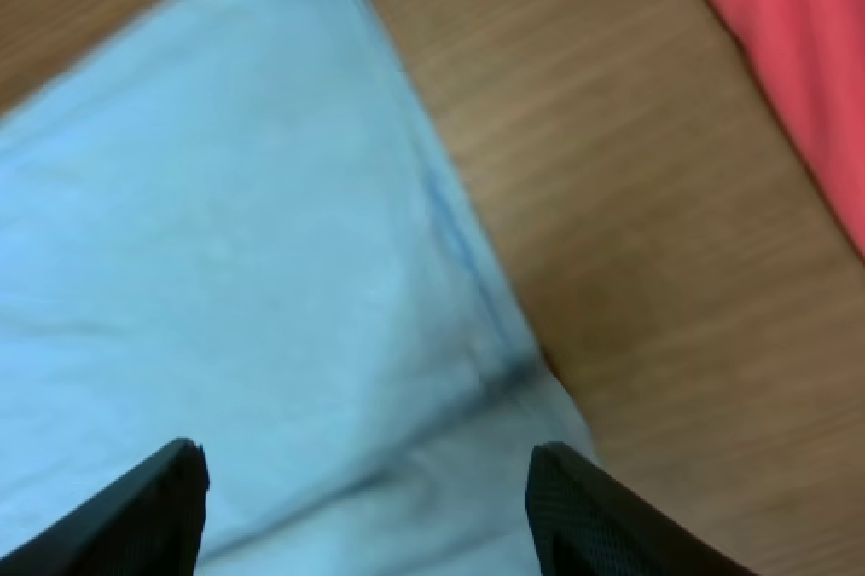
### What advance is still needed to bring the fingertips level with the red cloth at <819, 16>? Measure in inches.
I'd say 4.8 inches.

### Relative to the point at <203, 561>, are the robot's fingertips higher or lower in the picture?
In the picture, the robot's fingertips appear higher than the point at <203, 561>.

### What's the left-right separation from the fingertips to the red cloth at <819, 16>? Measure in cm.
Estimate: 14.4 centimeters to the right.

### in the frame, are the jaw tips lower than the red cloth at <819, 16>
Yes.

